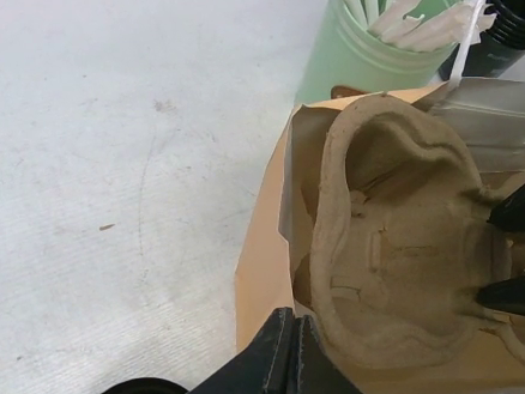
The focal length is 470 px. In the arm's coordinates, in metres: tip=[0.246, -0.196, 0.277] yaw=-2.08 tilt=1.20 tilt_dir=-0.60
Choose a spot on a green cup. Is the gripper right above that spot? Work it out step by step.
Green cup: at (350, 59)
Spot straight below the gripper: (232, 380)
Error right in the image ≈ 0.064 m
Error up in the image ≈ 0.227 m
Image right, in the arm's axes = (cos(yaw), sin(yaw)) = (cos(-2.08), sin(-2.08)) = (-0.487, -0.873)
Image up, in the arm's axes = (-sin(yaw), cos(yaw)) = (0.873, -0.487)
Move = error right × image right + error up × image up = 0.064 × (-0.487, -0.873) + 0.227 × (0.873, -0.487) = (0.167, -0.166) m
Target = tip + move = (0.246, -0.196) + (0.167, -0.166) = (0.413, -0.362) m
Length of the move = √(0.167² + (-0.166)²) = 0.235 m
Lined up (within 0.02 m)? 0.235 ≥ 0.02, so no
